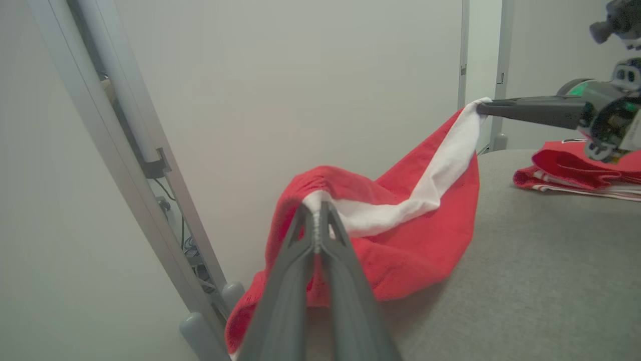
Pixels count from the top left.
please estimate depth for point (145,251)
Approximately 0.348 m
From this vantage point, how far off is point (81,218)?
Approximately 0.291 m
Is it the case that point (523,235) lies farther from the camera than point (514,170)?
No
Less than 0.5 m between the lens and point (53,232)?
Yes
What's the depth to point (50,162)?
Approximately 0.262 m
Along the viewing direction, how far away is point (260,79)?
Approximately 0.419 m
